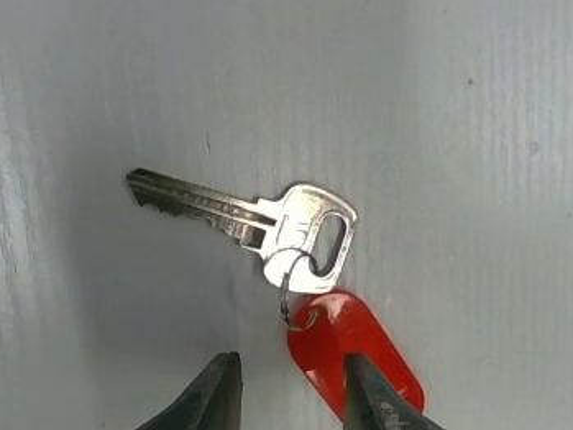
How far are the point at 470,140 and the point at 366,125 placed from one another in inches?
1.06

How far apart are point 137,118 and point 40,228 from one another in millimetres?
30

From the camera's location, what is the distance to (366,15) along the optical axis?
0.14 m

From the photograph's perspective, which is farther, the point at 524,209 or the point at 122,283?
the point at 524,209

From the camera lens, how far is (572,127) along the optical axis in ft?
0.53

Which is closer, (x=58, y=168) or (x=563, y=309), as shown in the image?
(x=58, y=168)

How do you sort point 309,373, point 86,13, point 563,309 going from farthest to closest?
point 563,309 → point 309,373 → point 86,13

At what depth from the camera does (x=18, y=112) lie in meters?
0.13

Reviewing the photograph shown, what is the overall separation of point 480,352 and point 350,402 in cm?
6.2

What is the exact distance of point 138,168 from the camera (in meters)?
0.14

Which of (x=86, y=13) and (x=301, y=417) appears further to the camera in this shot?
(x=301, y=417)

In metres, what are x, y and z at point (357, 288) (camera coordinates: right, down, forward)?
(0.017, 0.018, 0.154)

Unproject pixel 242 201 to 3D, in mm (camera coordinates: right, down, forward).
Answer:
(-10, -3, 142)

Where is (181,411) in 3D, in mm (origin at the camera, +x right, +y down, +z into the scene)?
(-17, 32, 103)

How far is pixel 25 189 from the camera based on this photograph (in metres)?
0.13

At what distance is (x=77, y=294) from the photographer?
0.14 m

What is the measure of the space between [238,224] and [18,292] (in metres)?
0.05

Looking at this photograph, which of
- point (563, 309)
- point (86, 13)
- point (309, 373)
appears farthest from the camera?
point (563, 309)

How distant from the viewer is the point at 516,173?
0.525ft

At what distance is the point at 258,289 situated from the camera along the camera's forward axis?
14.7 cm

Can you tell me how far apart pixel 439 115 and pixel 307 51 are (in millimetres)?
35

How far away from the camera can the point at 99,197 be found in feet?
0.44

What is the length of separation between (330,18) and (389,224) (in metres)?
0.05
